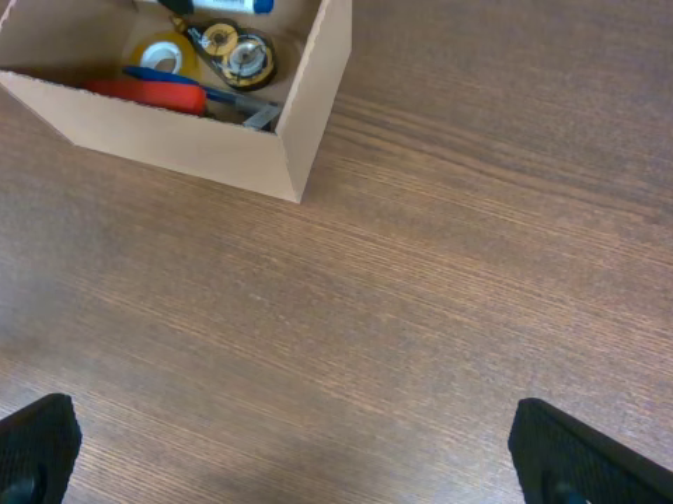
distance from camera to the spot at pixel [302, 472]:
287 millimetres
camera-to-spot at pixel [154, 331] distance:
311 millimetres
the spot at pixel [230, 95] distance from lens:
349 millimetres
the spot at pixel [390, 443] depth from viewpoint:
291 millimetres
depth at the spot at pixel [229, 39]:
351 millimetres
sensor-to-spot at pixel [435, 151] distance:
336 millimetres
distance the spot at pixel [229, 39] to the spot at pixel [390, 443]:
317 millimetres
